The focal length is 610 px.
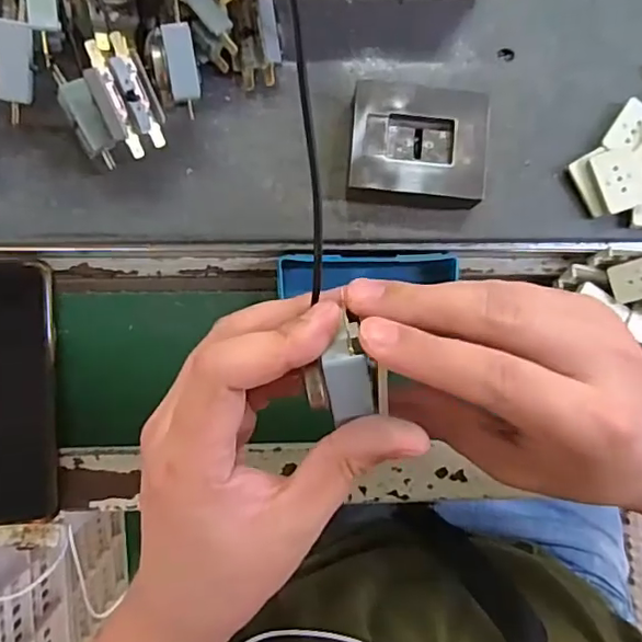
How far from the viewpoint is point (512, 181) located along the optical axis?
386mm

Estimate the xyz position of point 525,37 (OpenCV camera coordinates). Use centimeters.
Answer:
(13.1, -18.1, 39.1)

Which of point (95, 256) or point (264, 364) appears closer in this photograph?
point (264, 364)

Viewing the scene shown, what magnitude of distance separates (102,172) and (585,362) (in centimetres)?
29.7

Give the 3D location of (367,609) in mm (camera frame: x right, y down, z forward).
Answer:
(31, 190, 403)

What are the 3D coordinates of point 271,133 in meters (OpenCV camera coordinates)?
(-0.031, -0.116, 0.377)

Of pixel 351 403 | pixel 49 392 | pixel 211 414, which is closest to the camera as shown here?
pixel 211 414

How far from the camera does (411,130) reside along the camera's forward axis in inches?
14.49

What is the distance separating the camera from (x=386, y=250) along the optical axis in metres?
0.386

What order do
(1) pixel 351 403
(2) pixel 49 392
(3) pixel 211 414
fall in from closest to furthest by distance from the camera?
(3) pixel 211 414 < (1) pixel 351 403 < (2) pixel 49 392

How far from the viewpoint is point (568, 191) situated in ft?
1.266

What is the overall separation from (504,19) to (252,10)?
0.532 ft

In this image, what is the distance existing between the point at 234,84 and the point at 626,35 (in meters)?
0.253

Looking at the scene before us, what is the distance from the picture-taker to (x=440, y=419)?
226 millimetres

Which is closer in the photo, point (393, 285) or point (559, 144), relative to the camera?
point (393, 285)

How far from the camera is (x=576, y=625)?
38.0 centimetres

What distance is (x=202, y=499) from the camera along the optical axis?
197 millimetres

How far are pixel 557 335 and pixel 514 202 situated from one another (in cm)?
21.2

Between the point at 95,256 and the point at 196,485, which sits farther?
the point at 95,256

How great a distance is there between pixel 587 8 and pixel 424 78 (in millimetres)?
118

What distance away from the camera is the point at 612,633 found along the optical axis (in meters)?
0.420

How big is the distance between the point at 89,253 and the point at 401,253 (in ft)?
0.663

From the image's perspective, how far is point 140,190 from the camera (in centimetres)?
37.5
